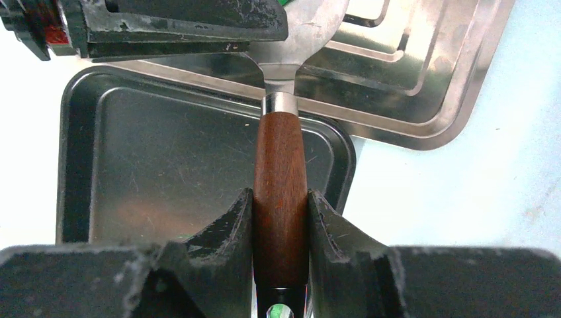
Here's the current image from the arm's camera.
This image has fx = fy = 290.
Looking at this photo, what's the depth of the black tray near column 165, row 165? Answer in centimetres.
25.8 centimeters
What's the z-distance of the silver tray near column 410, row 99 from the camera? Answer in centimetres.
23.5 centimeters
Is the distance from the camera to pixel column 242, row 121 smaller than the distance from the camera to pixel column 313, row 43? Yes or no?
no
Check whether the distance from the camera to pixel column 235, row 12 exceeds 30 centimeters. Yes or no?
no
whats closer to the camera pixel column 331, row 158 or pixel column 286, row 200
pixel column 286, row 200
